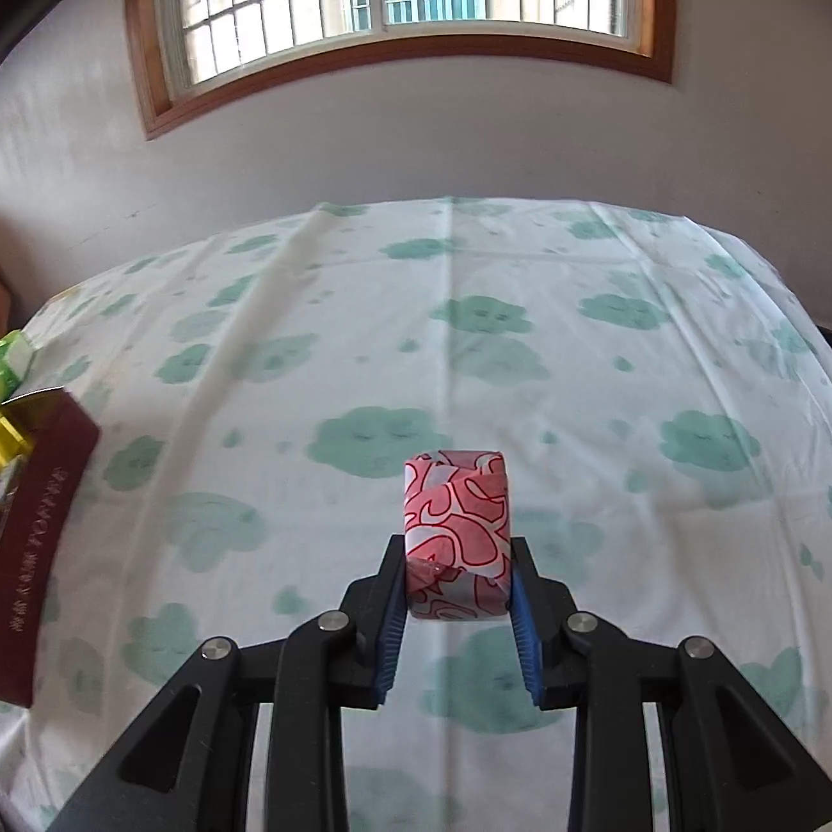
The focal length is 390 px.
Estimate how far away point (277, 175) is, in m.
0.857
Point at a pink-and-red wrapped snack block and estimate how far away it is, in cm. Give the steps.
Position in the image: (456, 535)
Endpoints: (405, 537), (511, 533)
Span in pixels = sqrt((511 - 405)^2 + (537 - 533)^2) = 106 px
Physical span ≈ 2.9 cm
Distance from the camera = focal length * physical span / span in pixels = 390 * 2.9 / 106 = 10.7 cm
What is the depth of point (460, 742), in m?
0.117
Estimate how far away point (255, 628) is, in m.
0.143
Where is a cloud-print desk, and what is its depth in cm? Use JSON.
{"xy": [592, 397], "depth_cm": 21.2}
